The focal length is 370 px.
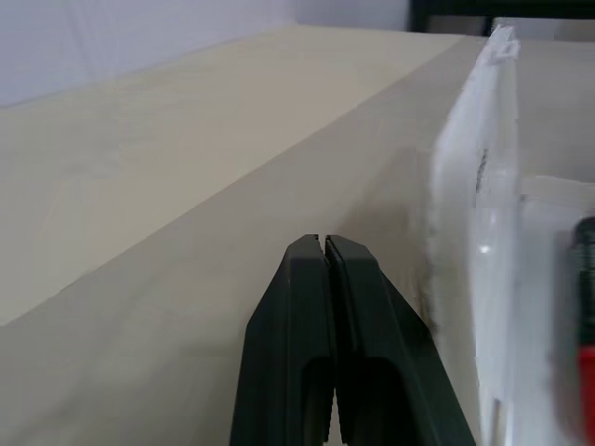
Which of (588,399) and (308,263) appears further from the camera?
(588,399)

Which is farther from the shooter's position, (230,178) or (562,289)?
(230,178)

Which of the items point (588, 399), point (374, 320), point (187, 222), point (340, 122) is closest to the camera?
point (374, 320)

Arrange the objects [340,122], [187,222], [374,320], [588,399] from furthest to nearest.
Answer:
[340,122] > [187,222] > [588,399] > [374,320]

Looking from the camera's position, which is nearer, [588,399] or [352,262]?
[352,262]

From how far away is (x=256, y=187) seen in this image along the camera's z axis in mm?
255

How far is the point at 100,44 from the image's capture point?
0.50 m

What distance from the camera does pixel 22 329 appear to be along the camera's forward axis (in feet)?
0.54

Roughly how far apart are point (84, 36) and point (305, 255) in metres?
0.56

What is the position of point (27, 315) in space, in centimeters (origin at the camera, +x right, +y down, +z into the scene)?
(-12.7, 4.3, 17.1)

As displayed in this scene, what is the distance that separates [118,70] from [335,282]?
579mm

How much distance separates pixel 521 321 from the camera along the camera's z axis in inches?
6.07

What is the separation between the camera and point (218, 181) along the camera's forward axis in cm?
26.4

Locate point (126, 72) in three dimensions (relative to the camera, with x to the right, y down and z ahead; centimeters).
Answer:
(-25.3, -22.6, 53.9)

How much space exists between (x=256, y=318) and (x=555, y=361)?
5.36 inches

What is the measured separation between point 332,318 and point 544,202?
0.661 ft

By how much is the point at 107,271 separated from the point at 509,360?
0.633 ft

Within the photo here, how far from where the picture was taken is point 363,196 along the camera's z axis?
0.23m

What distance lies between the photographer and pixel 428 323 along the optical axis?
0.242 feet

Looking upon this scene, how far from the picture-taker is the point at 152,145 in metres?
0.33

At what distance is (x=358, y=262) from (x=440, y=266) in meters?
0.02

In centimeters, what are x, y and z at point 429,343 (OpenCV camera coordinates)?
(2.3, 2.1, 6.4)

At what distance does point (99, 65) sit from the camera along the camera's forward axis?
20.02 inches
